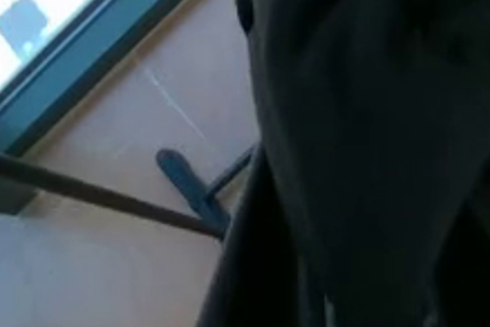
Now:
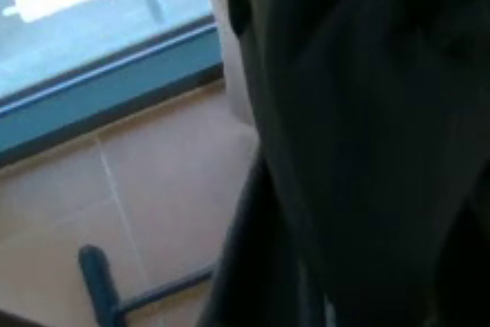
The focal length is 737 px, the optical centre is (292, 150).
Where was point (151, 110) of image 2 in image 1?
[172, 15]
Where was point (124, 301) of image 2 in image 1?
[209, 184]
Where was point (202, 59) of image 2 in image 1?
out of view
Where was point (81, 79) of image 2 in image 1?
[99, 10]
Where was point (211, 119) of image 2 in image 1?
[228, 1]
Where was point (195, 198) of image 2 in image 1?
[240, 75]
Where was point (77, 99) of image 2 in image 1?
[102, 29]
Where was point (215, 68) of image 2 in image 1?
out of view
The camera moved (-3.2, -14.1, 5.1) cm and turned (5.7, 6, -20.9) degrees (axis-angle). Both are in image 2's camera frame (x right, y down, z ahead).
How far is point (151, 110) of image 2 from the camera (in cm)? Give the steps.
Match in image 1: (172, 15)
Lens distortion: small
Without the rotation = (172, 15) rotated by (-5.7, -6, 20.9) degrees = (139, 38)
Disparity in y = 38 - 110 = -72 px
Pixels from centre = 38 - 150 = -112 px
Depth = (focal length * move down - pixels from centre * move ahead) / disparity = (737 * (-14.1) - (-112) * 5.1) / (-72) = (-10391.7 - (-571.2)) / (-72) = -9820.5 / (-72) = 136.4 cm
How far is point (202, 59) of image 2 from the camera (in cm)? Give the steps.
Match in image 1: out of view, so can't triangulate
Depth ≈ 131.5 cm
